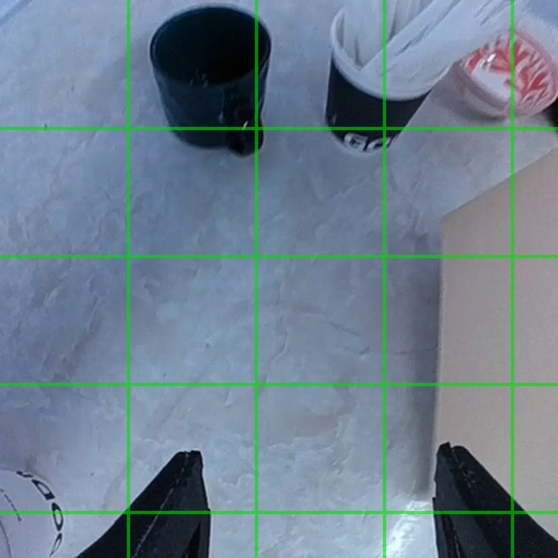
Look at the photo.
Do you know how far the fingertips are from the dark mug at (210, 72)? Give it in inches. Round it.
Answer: 14 inches.
